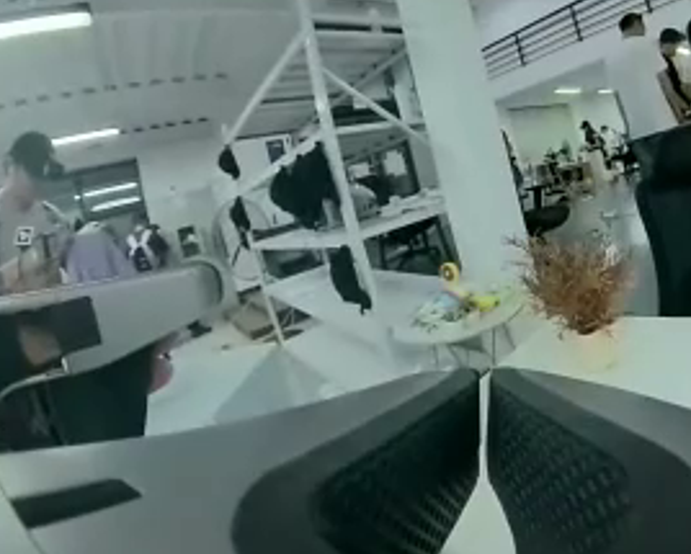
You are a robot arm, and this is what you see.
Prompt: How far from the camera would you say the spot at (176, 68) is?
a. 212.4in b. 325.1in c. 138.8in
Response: c.

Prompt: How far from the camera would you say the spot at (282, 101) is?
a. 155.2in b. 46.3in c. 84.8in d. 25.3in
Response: c.

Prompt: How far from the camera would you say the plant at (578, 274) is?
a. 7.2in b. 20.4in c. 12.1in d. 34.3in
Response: b.

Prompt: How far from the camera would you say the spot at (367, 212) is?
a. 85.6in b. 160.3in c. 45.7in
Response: a.

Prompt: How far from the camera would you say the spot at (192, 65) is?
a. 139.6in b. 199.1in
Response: a.

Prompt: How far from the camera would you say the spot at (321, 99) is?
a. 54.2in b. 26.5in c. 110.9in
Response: a.

